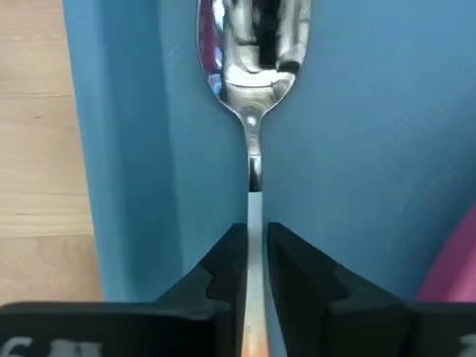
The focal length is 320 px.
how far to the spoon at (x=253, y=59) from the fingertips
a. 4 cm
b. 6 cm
b
